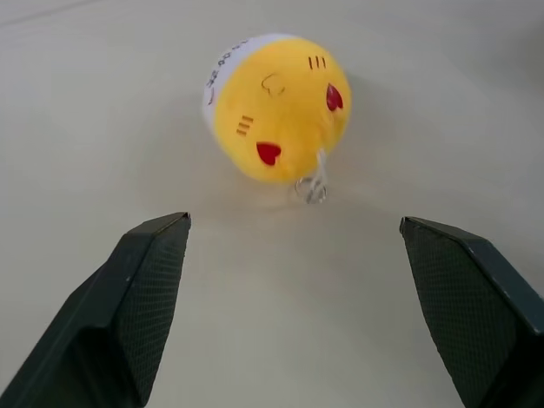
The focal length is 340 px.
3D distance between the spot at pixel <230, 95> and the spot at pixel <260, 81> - 0.016 m
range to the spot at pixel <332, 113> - 0.166 m
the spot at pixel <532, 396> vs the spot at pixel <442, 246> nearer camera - the spot at pixel <532, 396>
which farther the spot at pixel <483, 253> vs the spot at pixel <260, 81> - the spot at pixel <260, 81>
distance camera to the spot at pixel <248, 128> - 0.161 m
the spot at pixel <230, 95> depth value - 0.164 m
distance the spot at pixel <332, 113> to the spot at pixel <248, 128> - 0.041 m
